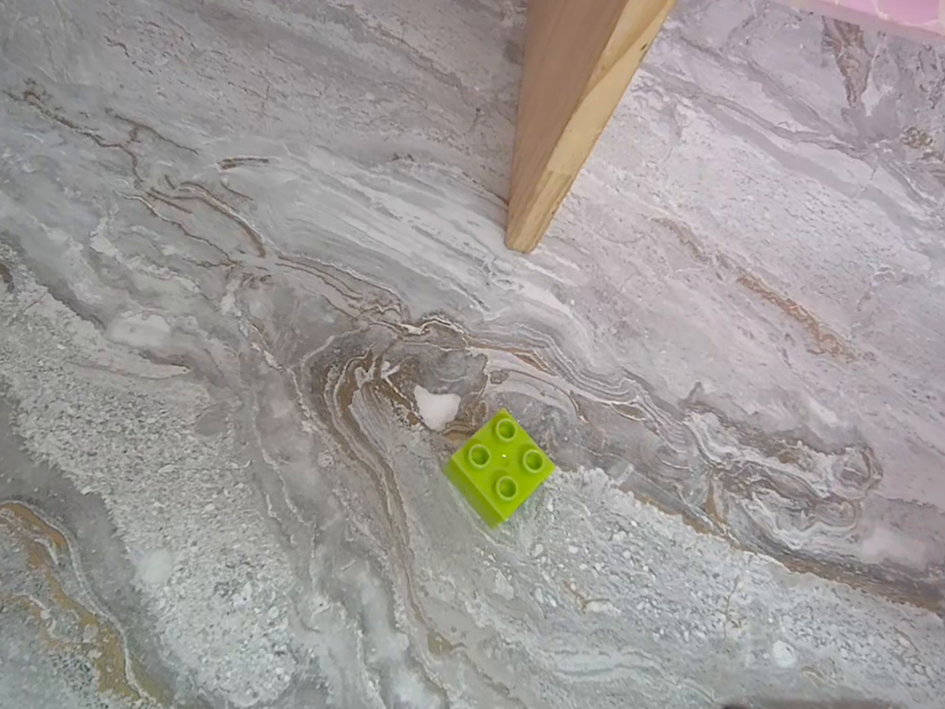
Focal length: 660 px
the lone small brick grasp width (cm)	3.6
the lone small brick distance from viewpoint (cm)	26.9
